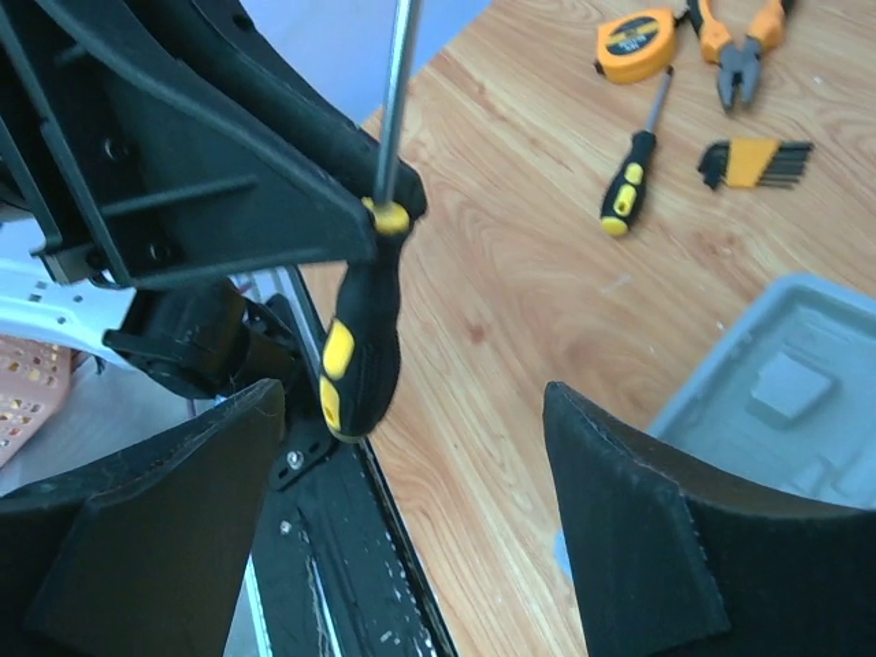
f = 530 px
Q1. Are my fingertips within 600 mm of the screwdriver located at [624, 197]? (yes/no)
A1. Yes.

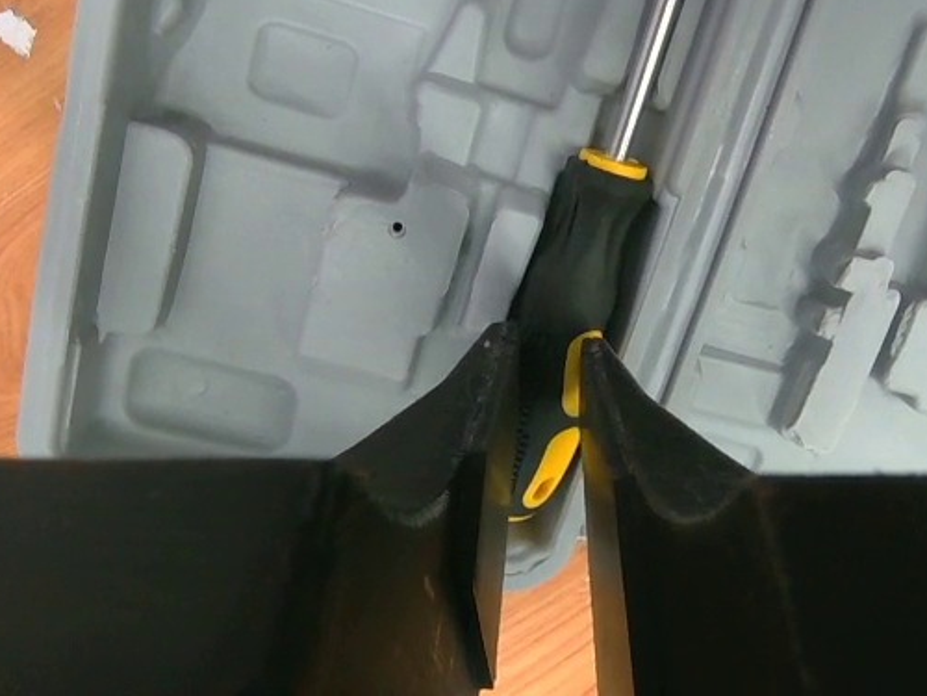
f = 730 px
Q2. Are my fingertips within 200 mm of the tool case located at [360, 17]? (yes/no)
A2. Yes.

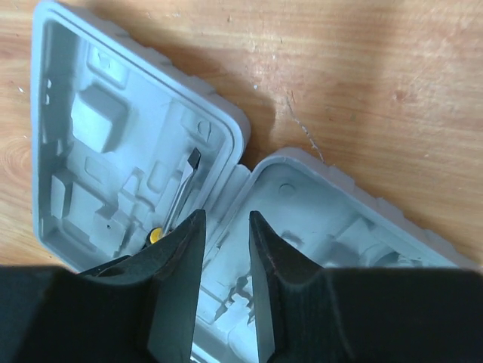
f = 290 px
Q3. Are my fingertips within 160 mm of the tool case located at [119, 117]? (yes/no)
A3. Yes.

